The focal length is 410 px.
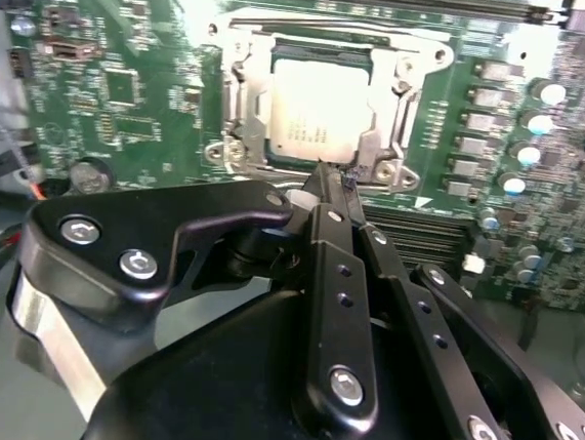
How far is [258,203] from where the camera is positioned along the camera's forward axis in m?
0.11

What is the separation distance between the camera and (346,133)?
17.6 cm

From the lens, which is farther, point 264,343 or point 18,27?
point 18,27

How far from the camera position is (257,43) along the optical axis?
16.4cm

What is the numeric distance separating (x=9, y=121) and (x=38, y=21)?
0.241 feet

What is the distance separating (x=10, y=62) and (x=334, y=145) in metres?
0.15

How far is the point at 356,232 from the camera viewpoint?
0.412 feet

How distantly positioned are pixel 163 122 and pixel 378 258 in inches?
5.18

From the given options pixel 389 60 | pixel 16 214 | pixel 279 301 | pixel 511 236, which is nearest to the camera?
pixel 279 301

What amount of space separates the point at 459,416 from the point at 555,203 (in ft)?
0.52

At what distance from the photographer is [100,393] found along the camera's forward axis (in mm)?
63

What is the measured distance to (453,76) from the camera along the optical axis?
6.46 inches

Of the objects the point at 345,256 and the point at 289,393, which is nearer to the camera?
the point at 289,393

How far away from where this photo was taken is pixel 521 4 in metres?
0.15

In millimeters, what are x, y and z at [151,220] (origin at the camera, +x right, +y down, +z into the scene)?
(-29, 0, 83)

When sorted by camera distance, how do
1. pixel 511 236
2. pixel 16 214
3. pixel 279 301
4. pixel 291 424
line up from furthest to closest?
pixel 16 214
pixel 511 236
pixel 279 301
pixel 291 424

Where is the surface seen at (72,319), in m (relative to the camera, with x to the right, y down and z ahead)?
(-0.037, 0.017, 0.069)

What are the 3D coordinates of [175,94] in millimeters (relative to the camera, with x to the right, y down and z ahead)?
(-54, -58, 186)

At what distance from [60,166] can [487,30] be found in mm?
213

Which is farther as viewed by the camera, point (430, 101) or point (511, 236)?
point (511, 236)

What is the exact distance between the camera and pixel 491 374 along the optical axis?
96 millimetres

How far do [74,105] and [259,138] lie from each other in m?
0.09

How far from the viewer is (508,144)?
17.5 cm
